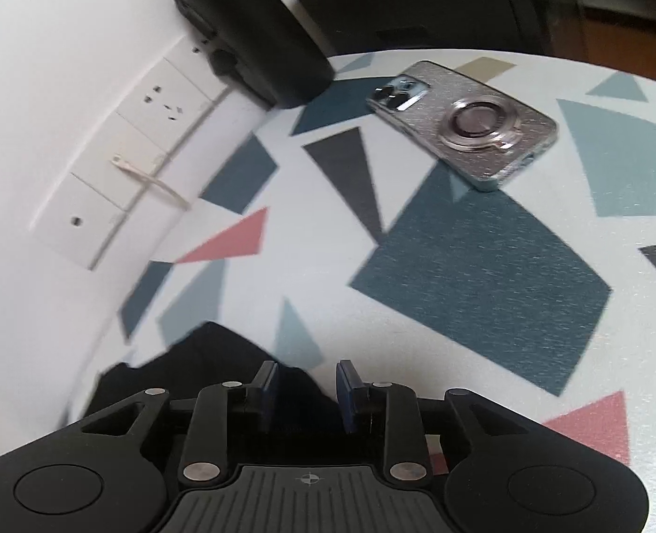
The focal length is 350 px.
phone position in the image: (463, 117)
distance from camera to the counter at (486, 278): 17.7 cm
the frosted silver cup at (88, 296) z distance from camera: Not in view
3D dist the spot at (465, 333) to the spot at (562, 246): 7.2 cm
